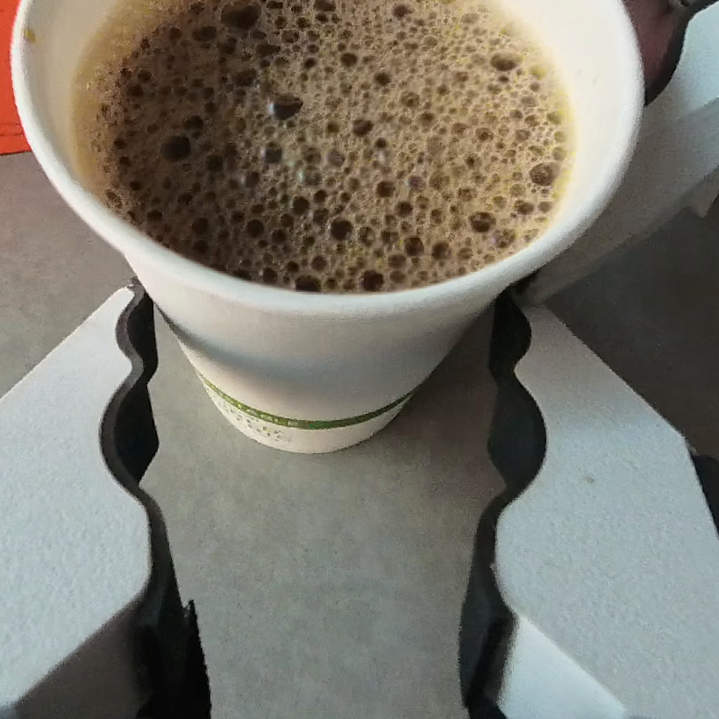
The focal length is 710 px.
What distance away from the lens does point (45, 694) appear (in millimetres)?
62

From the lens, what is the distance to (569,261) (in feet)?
0.398

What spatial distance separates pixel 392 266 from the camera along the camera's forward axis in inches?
4.25

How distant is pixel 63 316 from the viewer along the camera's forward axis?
19.7 centimetres

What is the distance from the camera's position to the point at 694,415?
0.205 metres

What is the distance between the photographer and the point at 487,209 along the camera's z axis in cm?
11.0

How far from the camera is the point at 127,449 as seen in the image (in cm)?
9.6

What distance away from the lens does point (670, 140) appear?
0.374 ft

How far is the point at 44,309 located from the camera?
0.197 m
